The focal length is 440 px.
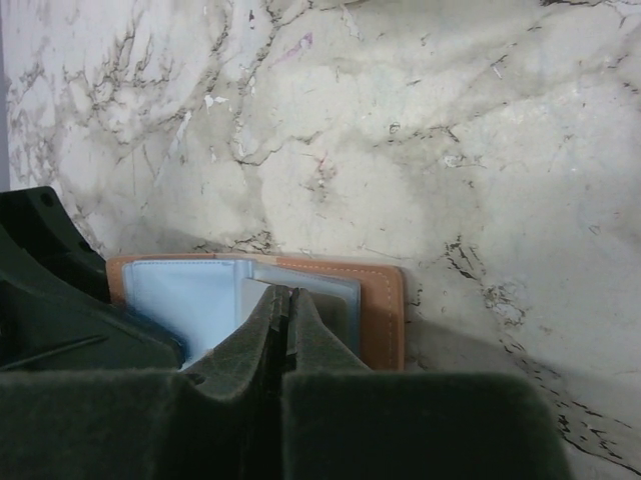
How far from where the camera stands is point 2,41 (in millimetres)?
524

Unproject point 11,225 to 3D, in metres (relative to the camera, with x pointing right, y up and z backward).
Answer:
(-0.158, 0.007, -0.215)

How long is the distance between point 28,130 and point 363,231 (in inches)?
18.80

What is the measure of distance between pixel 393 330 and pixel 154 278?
11.5 cm

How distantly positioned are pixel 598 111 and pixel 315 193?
3.66 inches

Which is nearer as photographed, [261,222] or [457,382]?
[457,382]

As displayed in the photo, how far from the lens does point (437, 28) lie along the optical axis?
128 mm

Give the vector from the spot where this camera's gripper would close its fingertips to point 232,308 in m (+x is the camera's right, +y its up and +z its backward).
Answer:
(-0.030, -0.011, -0.046)

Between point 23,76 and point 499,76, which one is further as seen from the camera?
point 23,76

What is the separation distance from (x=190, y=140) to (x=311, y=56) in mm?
93

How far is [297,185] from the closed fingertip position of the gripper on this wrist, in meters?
0.05

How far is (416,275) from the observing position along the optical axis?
13.8cm

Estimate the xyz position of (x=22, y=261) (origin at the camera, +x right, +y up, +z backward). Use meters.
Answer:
(-0.136, -0.010, -0.192)

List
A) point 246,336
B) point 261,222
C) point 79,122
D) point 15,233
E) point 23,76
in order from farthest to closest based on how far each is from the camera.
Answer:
point 23,76, point 79,122, point 15,233, point 261,222, point 246,336

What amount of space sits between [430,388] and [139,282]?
0.626 feet

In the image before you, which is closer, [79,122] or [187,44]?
[187,44]

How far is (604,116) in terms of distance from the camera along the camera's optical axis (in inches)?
3.96

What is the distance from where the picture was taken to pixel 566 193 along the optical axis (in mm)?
107

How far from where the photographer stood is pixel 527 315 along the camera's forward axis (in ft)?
0.38

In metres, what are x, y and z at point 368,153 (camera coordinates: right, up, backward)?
(0.016, 0.029, -0.148)

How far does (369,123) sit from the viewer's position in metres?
0.15

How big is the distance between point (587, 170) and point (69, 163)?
0.39 m

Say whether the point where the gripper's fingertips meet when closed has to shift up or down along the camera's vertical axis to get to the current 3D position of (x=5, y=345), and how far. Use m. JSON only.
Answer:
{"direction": "down", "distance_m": 0.028}

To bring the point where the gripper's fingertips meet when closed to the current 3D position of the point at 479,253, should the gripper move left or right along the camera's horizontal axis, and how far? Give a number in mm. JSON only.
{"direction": "right", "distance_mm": 54}

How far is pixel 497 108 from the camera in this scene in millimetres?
117

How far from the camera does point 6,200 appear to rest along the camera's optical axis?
0.701 ft

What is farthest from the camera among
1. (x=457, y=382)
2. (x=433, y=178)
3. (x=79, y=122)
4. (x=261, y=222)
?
(x=79, y=122)
